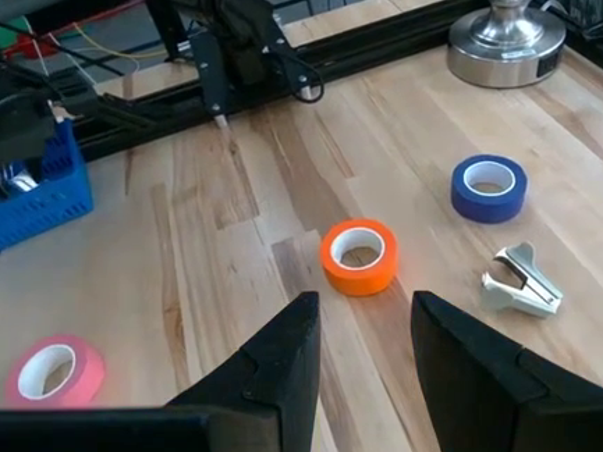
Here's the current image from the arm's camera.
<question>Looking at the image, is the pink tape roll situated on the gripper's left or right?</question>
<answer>left</answer>
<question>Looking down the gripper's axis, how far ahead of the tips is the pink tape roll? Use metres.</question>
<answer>0.194</answer>
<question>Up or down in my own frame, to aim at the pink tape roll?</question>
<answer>down</answer>
